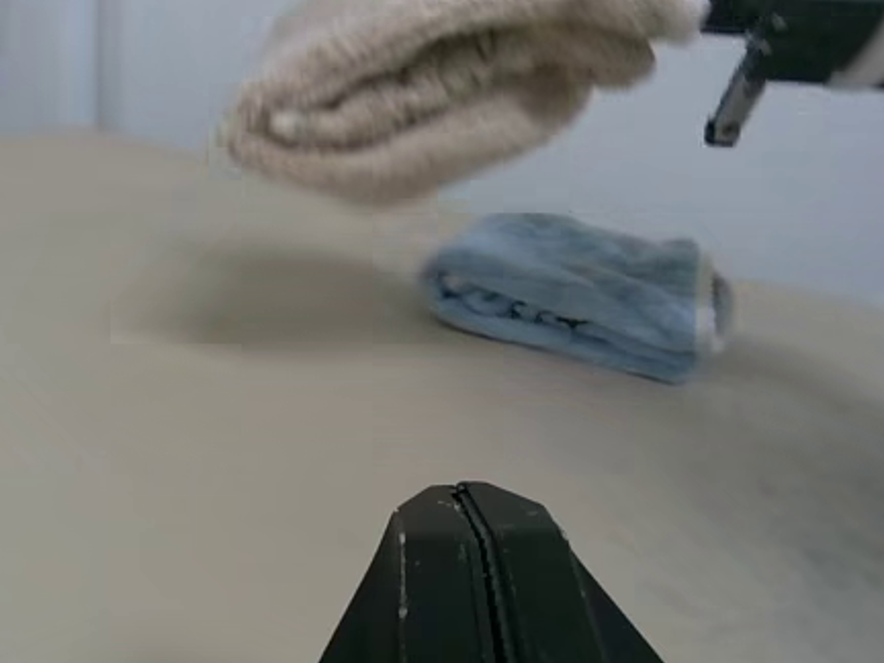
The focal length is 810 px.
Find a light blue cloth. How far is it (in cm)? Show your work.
Location: (578, 295)
Endpoints: (436, 251), (728, 324)
Span in the image = sqrt((728 - 436)^2 + (324 - 251)^2) = 301 px
Real span: about 15.1 cm
Depth = focal length * real span / span in the image = 810 * 15.1 / 301 = 40.6 cm
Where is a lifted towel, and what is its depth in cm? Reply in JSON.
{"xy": [436, 64], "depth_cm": 25.8}
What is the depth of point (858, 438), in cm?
36.8
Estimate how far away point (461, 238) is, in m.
0.44
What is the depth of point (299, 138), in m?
0.27
